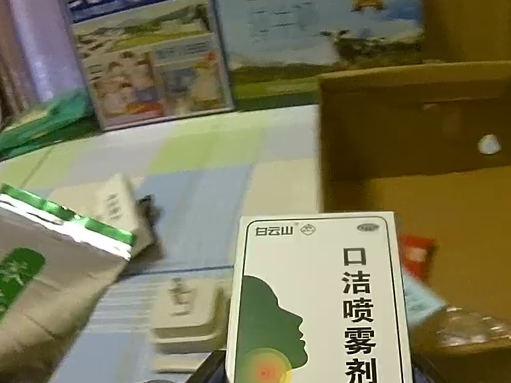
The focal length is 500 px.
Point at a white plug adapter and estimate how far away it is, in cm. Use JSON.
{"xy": [186, 323], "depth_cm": 38.1}
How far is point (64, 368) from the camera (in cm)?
38.8
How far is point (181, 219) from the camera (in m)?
0.53
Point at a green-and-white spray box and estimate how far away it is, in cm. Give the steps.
Pixel: (322, 356)
Edge pixels: (225, 364), (410, 358)
Size in the image = sqrt((410 - 225)^2 + (364 - 358)^2) = 185 px
Actual size ≈ 5.1 cm
Distance = focal length * actual size / size in the image = 500 * 5.1 / 185 = 13.8 cm
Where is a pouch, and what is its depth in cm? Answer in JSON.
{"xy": [21, 290], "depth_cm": 17.6}
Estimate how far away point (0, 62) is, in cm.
144.6
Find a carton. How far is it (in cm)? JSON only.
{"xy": [504, 211], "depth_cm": 47.5}
